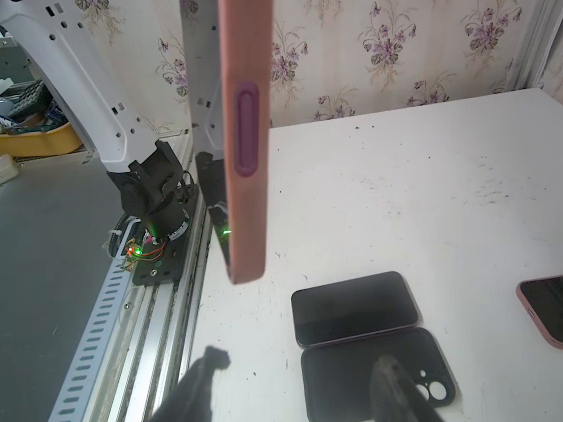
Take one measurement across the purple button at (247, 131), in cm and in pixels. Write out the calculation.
Actual span ≈ 2.1 cm
Opposite edges: (247, 81), (247, 176)
Span in pixels = 176 - 81 = 95 px
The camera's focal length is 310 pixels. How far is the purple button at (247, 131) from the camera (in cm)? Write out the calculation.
Distance = focal length × actual span / span in pixels = 310 × 2.1 / 95 = 6.9 cm
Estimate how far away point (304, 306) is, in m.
0.399
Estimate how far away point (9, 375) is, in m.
0.389
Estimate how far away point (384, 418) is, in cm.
6.9
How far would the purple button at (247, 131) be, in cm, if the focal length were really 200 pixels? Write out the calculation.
Distance = focal length × actual span / span in pixels = 200 × 2.1 / 95 = 4.4 cm
